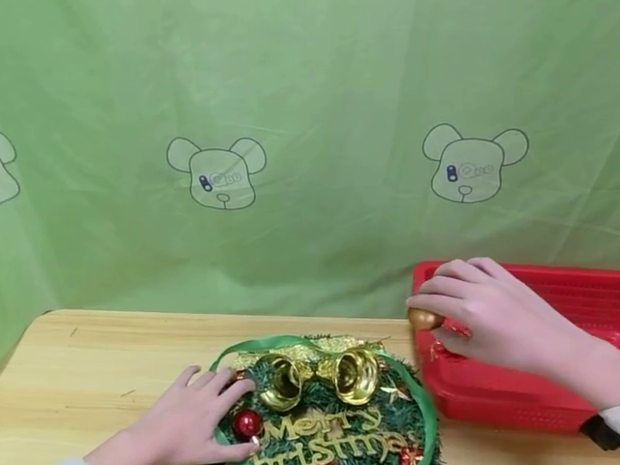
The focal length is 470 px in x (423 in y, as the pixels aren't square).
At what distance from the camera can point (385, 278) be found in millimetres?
730

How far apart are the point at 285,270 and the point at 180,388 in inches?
10.46

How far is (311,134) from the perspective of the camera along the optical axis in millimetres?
580

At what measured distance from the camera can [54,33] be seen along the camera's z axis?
483mm

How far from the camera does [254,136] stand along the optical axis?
576 mm

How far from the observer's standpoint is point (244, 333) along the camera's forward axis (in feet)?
2.36

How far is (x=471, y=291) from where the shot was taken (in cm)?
40.8

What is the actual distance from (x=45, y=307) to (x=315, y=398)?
0.48 metres

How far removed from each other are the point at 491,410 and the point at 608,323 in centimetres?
29.1

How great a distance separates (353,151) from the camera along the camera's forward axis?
597mm

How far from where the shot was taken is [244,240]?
26.60 inches

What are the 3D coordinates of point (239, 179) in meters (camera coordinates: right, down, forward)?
(-0.091, -0.075, 0.608)

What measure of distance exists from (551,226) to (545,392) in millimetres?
245

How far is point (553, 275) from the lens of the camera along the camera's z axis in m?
0.69

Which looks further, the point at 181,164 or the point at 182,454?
the point at 181,164

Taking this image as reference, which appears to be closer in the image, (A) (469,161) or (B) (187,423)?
(B) (187,423)

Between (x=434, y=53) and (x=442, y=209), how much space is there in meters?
0.22

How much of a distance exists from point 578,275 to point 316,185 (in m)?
0.41

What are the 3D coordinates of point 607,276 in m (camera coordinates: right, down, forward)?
(0.414, 0.069, 0.670)

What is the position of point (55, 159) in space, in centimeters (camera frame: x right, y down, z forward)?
(-31.9, -10.1, 58.3)
